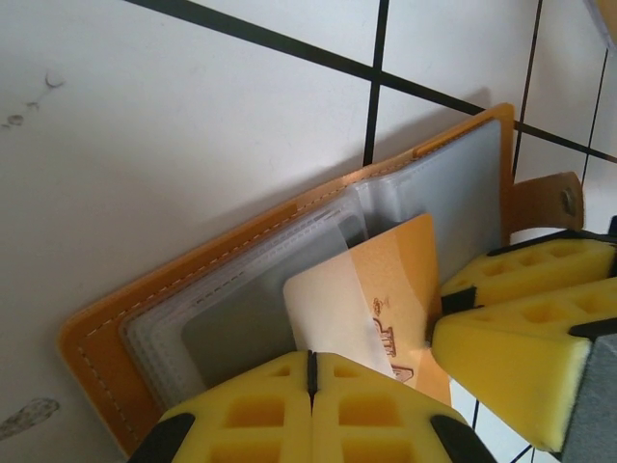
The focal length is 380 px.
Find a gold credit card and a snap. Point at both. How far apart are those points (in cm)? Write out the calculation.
Gold credit card: at (377, 290), depth ≈ 10.6 cm
Snap: at (551, 201), depth ≈ 15.3 cm
Difference in the image plane ≈ 8.5 cm
Depth difference = 15.3 - 10.6 = 4.7 cm
Straight-line distance = √(difference in the image plane² + depth difference²) = √(8.5² + 4.7²) = 9.7 cm
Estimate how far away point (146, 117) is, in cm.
7.4
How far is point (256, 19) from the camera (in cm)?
8.5
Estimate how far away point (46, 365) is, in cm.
7.0
